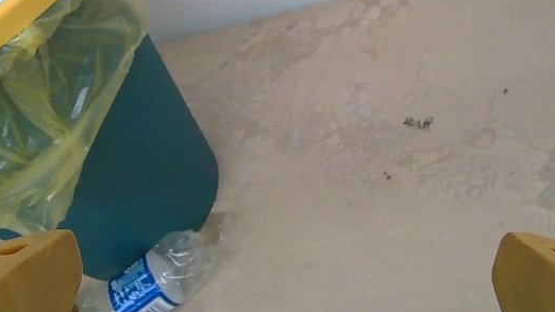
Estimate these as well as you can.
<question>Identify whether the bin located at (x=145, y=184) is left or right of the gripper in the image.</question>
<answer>left</answer>
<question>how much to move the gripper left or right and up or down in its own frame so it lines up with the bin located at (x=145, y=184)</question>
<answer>left: 12.2 cm / down: 15.3 cm</answer>
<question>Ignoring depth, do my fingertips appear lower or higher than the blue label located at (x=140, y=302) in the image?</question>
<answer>higher</answer>
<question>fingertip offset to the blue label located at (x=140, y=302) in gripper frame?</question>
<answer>left: 12.6 cm / down: 24.4 cm / forward: 17.1 cm</answer>
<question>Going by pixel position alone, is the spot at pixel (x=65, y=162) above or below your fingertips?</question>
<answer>above</answer>
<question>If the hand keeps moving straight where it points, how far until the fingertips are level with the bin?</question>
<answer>21.8 cm</answer>
